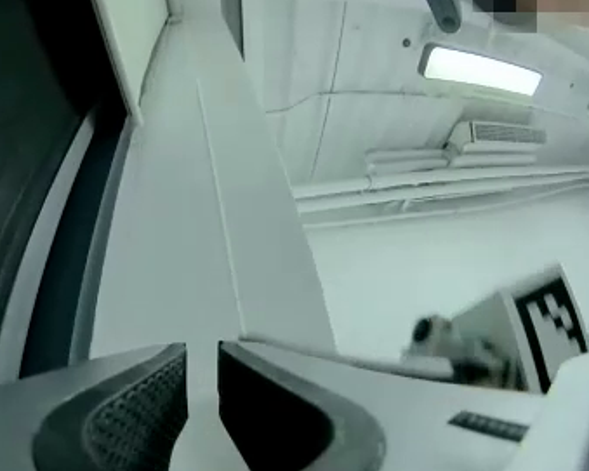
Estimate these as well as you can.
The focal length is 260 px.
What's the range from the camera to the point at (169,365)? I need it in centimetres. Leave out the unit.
8.1
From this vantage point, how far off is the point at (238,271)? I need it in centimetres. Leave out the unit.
27.2
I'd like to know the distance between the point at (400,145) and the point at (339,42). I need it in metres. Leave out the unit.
1.311
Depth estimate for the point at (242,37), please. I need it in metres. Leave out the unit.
1.114
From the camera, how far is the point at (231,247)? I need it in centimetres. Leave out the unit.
28.6
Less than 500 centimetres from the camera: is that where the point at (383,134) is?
yes
